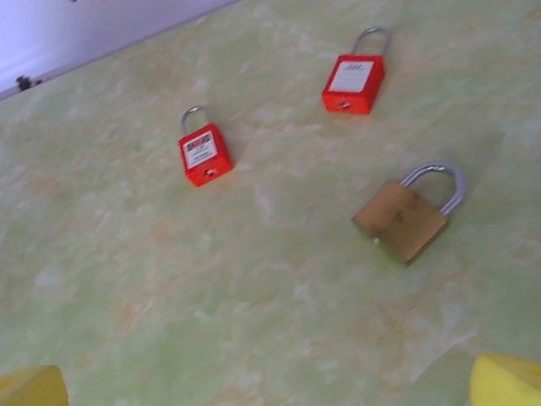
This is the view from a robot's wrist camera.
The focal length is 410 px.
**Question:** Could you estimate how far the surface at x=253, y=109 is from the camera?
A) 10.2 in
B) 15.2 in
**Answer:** B

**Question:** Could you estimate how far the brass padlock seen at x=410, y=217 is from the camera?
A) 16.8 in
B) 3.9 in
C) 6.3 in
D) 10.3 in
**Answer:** D

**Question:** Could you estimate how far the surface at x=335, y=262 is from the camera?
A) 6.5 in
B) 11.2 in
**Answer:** B

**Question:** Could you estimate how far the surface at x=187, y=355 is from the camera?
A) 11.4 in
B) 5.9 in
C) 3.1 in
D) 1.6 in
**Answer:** A

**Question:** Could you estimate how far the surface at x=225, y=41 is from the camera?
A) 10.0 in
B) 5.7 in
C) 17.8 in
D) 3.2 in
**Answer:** C

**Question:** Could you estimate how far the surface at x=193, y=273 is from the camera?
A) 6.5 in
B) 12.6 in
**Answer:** B

